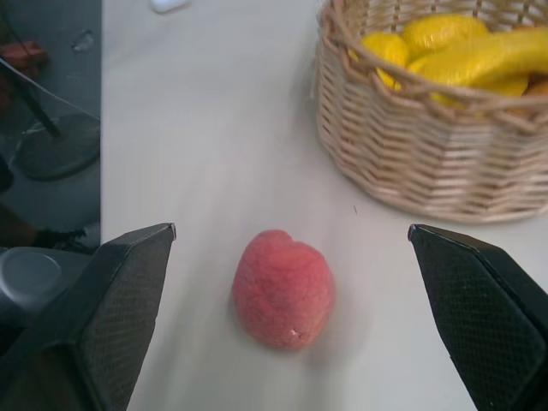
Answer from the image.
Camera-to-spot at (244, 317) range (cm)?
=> ~17.5 cm
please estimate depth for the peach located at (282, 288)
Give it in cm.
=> ~16.5 cm
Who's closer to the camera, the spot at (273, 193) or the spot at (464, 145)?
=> The spot at (464, 145)
